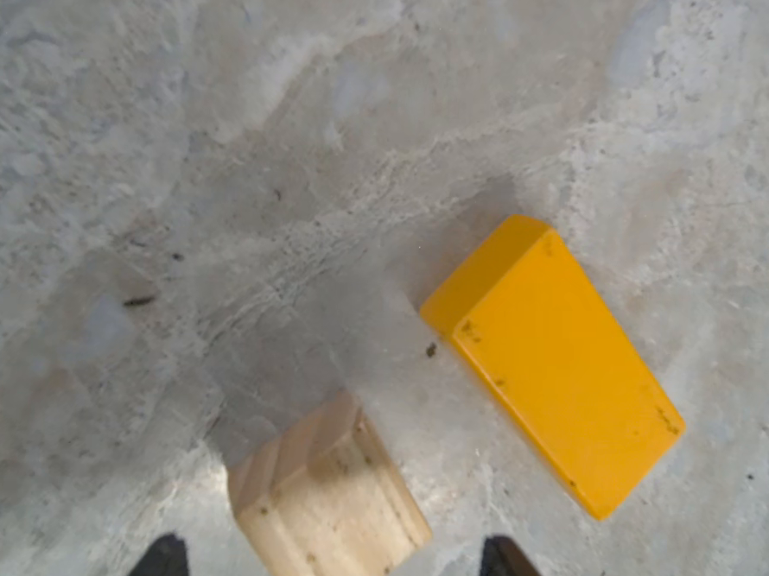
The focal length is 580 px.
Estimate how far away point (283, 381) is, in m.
0.115
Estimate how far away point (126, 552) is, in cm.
11.2
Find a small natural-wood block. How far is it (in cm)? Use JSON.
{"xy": [328, 508], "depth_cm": 10.7}
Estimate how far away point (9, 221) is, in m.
0.096
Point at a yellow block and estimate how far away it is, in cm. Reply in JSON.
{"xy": [551, 363], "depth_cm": 11.5}
